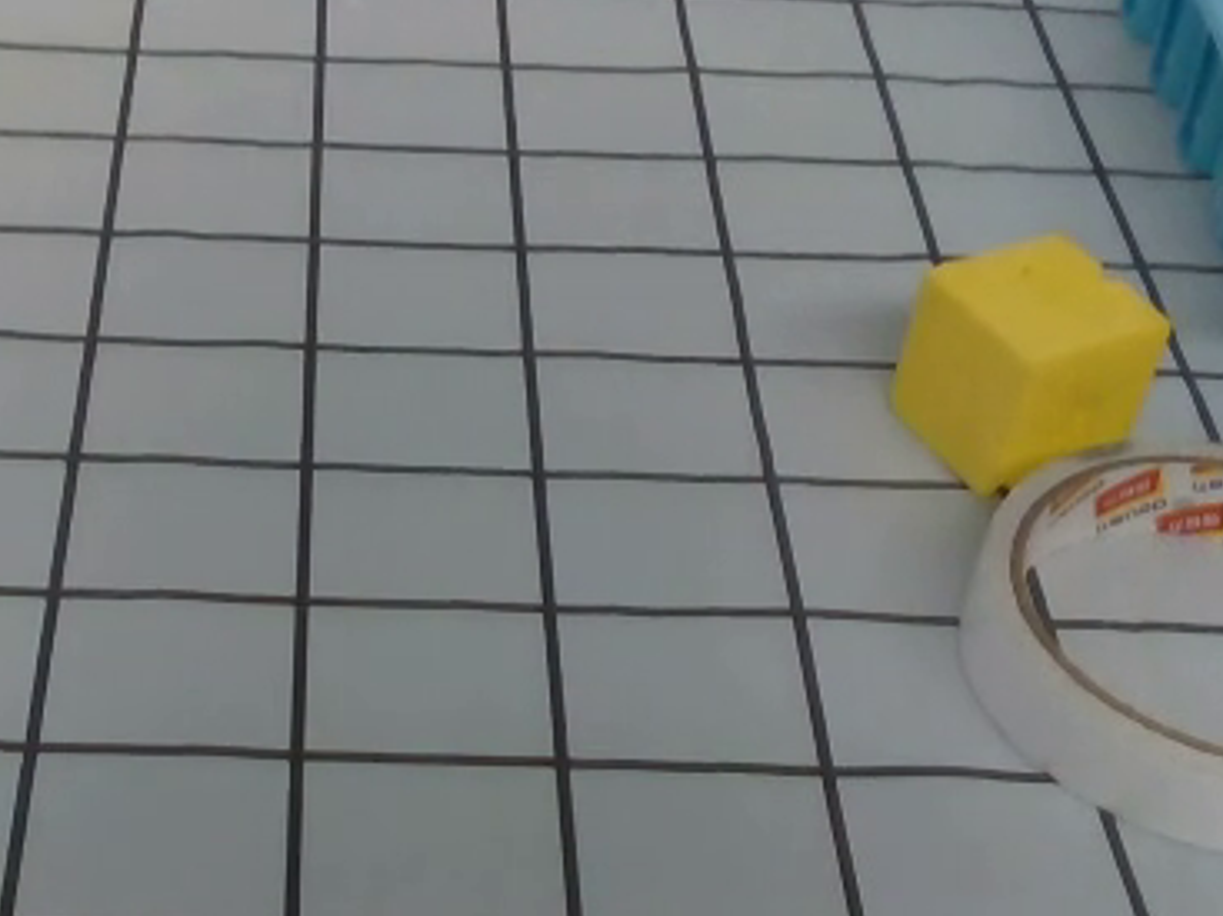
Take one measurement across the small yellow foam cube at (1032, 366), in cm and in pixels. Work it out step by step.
Physical size: about 4.6 cm
Edge pixels: (987, 254), (1067, 451)
Apparent size = sqrt((1067 - 987)^2 + (451 - 254)^2) = 213 px
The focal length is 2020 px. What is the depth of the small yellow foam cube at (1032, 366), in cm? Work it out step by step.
Distance = focal length * physical size / apparent size = 2020 * 4.6 / 213 = 43.6 cm
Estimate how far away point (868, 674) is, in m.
0.41
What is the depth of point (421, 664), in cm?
40.4
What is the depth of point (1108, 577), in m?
0.43
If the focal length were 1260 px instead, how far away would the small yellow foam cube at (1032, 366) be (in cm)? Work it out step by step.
Distance = focal length * physical size / apparent size = 1260 * 4.6 / 213 = 27.2 cm
